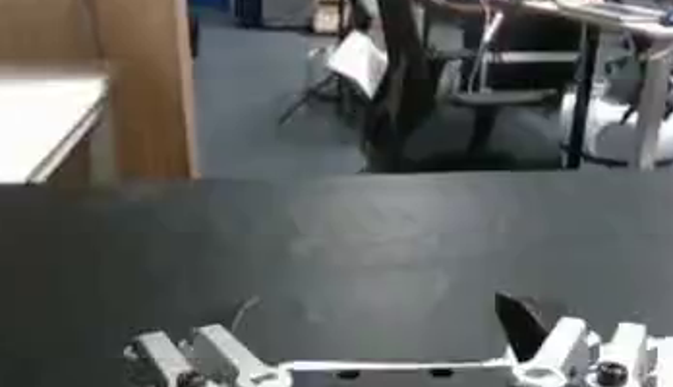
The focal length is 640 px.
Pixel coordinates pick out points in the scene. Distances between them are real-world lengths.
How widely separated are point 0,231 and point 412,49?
1.34 metres

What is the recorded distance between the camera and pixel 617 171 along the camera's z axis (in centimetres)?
63.6

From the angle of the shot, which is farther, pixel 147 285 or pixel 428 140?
pixel 428 140

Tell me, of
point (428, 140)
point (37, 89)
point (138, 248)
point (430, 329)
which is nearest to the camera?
point (430, 329)

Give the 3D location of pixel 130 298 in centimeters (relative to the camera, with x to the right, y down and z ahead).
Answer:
(-13.5, 6.9, 42.7)

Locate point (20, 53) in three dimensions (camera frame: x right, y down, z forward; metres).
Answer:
(-0.619, -0.275, 1.246)

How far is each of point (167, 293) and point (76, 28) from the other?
98.5 centimetres

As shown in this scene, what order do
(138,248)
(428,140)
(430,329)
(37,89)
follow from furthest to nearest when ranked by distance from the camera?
(428,140), (37,89), (138,248), (430,329)

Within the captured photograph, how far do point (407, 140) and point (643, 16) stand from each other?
81.0 cm

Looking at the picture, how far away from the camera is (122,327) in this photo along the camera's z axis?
15.67 inches

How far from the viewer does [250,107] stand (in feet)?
12.93

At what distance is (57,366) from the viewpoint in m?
0.36

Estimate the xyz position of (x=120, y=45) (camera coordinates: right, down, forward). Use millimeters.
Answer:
(-397, -273, 1170)

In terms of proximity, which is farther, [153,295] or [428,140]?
[428,140]

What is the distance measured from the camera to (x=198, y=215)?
539 millimetres

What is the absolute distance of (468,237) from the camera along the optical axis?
0.51 metres

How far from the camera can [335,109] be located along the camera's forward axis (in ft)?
13.01

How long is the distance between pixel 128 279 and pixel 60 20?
3.184ft

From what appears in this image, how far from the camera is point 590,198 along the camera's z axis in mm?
578

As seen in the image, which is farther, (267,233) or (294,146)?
(294,146)

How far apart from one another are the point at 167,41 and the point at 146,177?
277 mm

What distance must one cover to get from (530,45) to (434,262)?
3801mm

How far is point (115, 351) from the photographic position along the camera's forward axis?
377mm
